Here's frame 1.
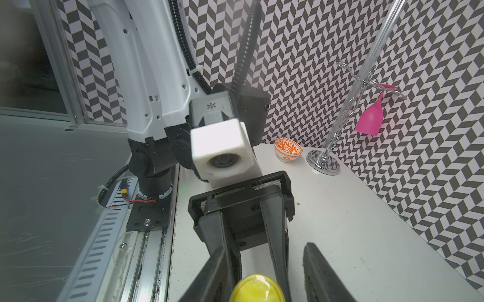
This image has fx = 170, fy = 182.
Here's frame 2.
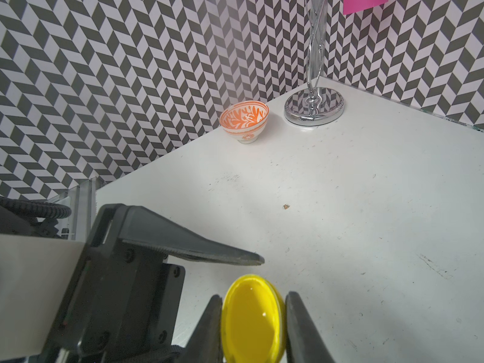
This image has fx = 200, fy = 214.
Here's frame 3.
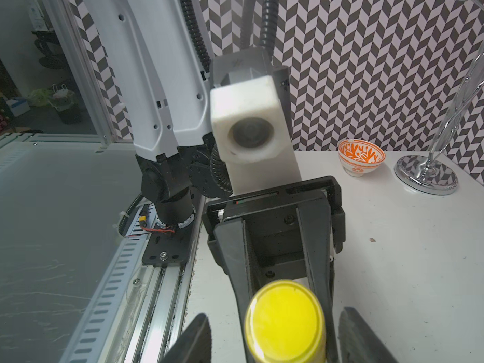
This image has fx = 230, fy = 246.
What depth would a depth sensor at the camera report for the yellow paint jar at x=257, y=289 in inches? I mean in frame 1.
3.6in
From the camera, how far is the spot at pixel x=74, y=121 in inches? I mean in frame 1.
20.2in
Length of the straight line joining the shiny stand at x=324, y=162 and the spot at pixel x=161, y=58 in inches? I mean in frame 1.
26.7in
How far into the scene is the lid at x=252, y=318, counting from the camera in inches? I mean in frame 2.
3.4in
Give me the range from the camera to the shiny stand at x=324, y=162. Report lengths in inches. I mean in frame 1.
28.9in
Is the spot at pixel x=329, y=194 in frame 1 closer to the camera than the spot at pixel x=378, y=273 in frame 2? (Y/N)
N
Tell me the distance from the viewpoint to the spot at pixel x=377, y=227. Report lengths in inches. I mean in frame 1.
21.5in
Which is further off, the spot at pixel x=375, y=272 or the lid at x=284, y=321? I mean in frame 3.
The spot at pixel x=375, y=272
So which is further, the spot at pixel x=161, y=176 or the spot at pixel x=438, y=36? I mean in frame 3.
The spot at pixel x=438, y=36
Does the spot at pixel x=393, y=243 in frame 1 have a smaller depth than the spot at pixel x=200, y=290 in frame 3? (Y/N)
N
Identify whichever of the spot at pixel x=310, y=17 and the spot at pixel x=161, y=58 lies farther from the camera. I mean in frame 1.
The spot at pixel x=310, y=17
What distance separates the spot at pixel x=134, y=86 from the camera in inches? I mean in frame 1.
10.7in
